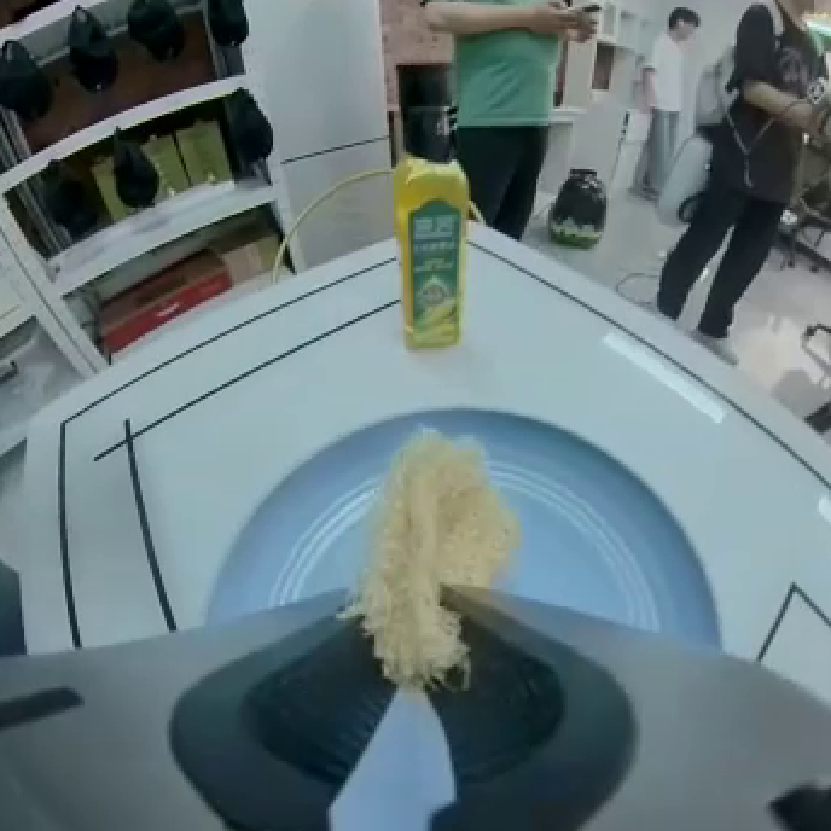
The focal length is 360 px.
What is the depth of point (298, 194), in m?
1.407
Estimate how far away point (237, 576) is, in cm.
17.2
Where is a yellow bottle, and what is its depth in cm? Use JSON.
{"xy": [431, 196], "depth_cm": 21.4}
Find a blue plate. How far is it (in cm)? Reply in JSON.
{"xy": [602, 549], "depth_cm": 18.4}
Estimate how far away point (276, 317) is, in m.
0.362
